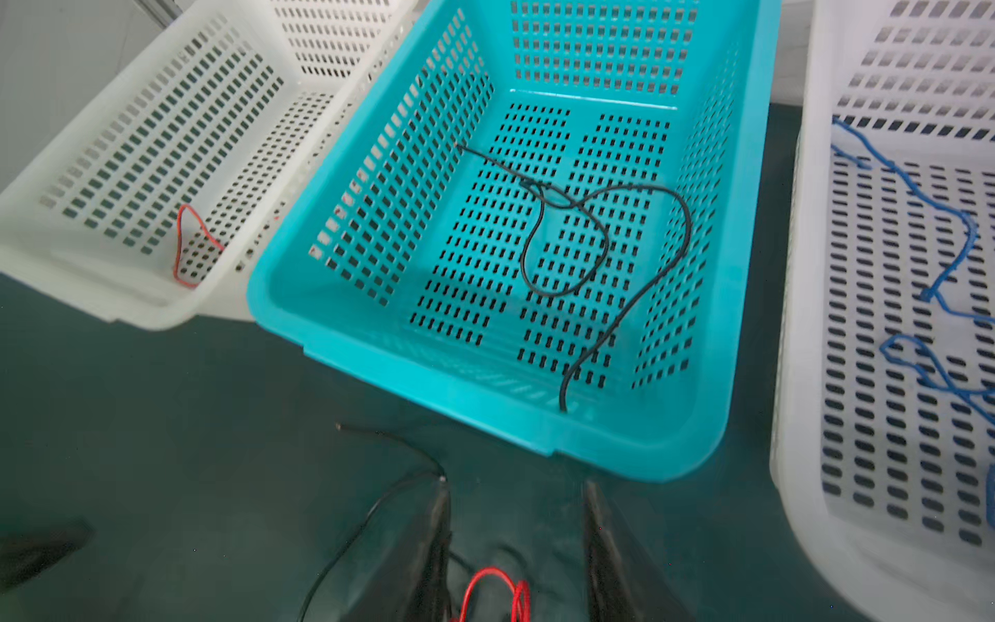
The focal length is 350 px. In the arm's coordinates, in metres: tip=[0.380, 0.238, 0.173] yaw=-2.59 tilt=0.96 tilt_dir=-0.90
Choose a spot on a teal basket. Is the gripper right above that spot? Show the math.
Teal basket: pixel (485, 398)
Spot straight below the gripper: (550, 496)
Gap right in the image ≈ -0.020 m
Gap up in the image ≈ 0.038 m
Image right, in the arm's axes = (cos(yaw), sin(yaw)) = (cos(-2.59), sin(-2.59)) = (-0.852, -0.524)
Image up, in the arm's axes = (-sin(yaw), cos(yaw)) = (0.524, -0.852)
Move = gap right * image right + gap up * image up = -0.020 * (-0.852, -0.524) + 0.038 * (0.524, -0.852) = (0.037, -0.022) m
Target = tip + move = (0.380, 0.238) + (0.037, -0.022) = (0.417, 0.216) m
Length of the move = sqrt(0.037^2 + (-0.022)^2) = 0.043 m
Lined up (within 0.02 m)? 0.043 >= 0.02, so no
